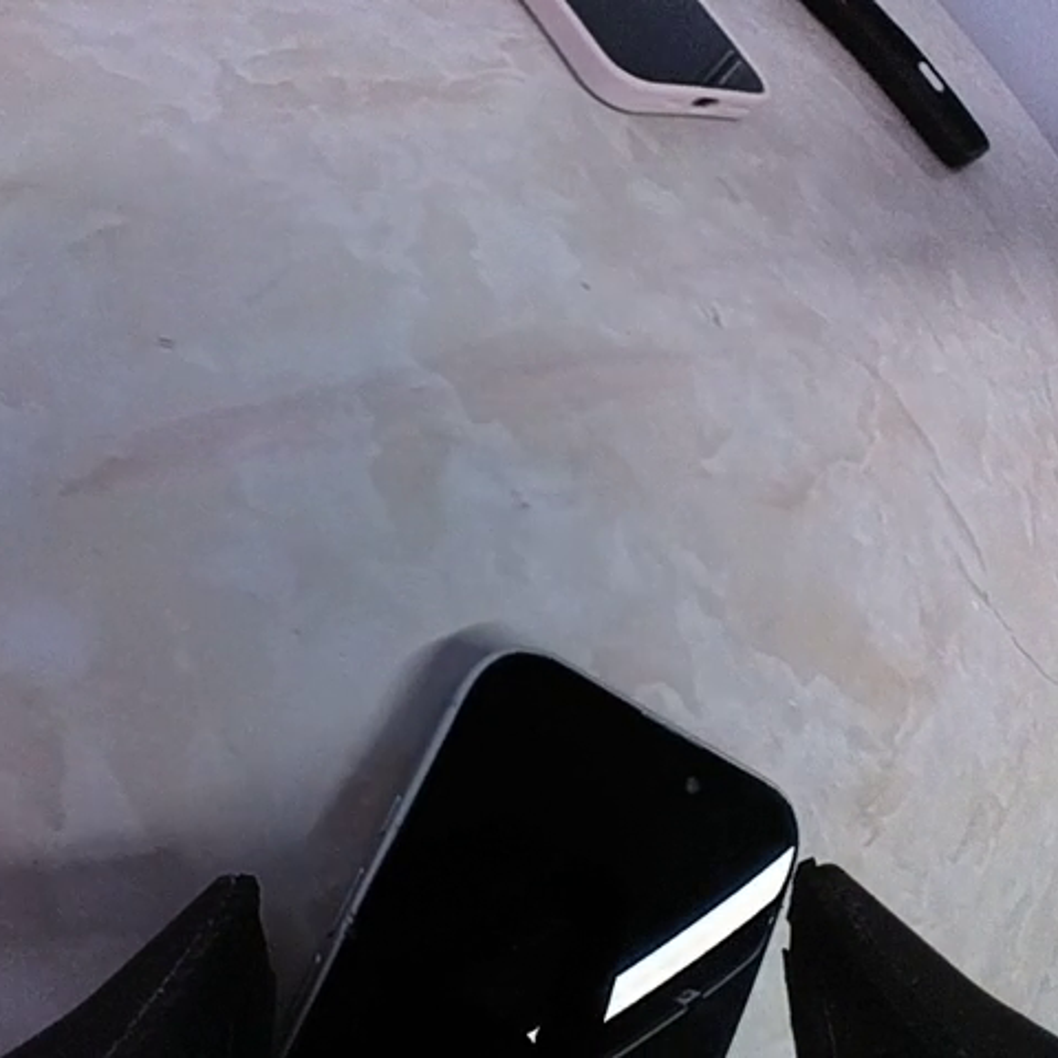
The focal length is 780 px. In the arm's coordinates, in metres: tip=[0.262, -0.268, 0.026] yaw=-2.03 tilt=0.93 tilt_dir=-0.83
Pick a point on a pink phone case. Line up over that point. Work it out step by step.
Pink phone case: pixel (600, 76)
Spot straight below the gripper: (487, 907)
Offset right in the image ~ 0.031 m
Offset up in the image ~ 0.198 m
Image right, in the arm's axes = (cos(yaw), sin(yaw)) = (cos(-2.03), sin(-2.03)) = (-0.443, -0.896)
Image up, in the arm's axes = (-sin(yaw), cos(yaw)) = (0.896, -0.443)
Move = offset right * image right + offset up * image up = 0.031 * (-0.443, -0.896) + 0.198 * (0.896, -0.443) = (0.164, -0.115) m
New position = tip + move = (0.262, -0.268) + (0.164, -0.115) = (0.426, -0.383) m
Length of the move = sqrt(0.164**2 + (-0.115)**2) = 0.200 m
Lined up before moving (within 0.02 m)? 0.200 >= 0.02, so no
